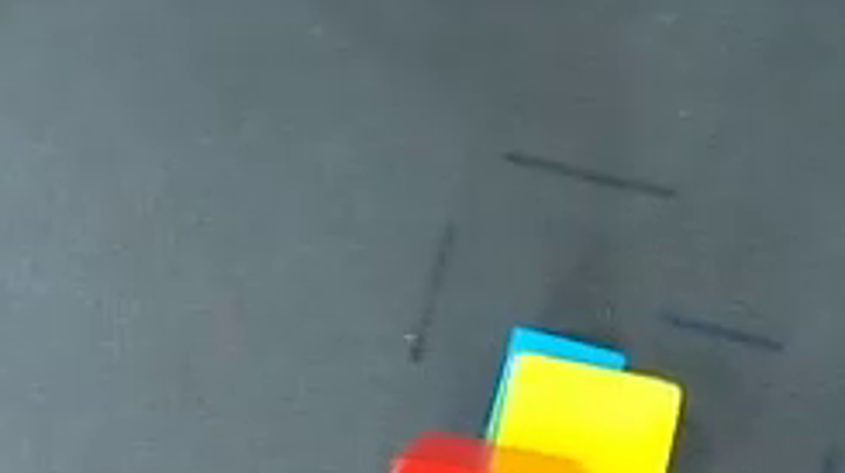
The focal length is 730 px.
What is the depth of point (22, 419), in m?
0.247
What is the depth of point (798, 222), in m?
0.204
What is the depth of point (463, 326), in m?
0.220
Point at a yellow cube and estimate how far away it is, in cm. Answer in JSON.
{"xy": [605, 422], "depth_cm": 12.6}
